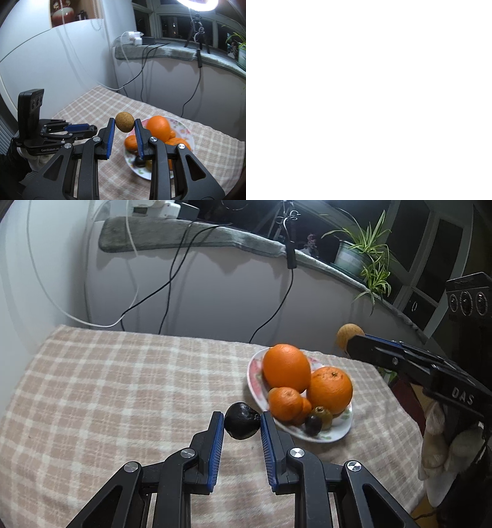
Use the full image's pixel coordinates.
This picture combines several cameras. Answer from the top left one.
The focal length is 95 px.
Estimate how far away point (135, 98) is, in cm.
64.0
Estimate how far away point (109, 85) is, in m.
0.643
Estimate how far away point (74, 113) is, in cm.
38.0
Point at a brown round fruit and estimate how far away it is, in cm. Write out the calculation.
Pixel: (124, 121)
Opposite edges: (116, 115), (133, 128)
Apparent size = sqrt((133 - 116)**2 + (128 - 115)**2) = 21 px
Physical size ~ 2.7 cm
Depth = focal length * physical size / apparent size = 95 * 2.7 / 21 = 12.2 cm
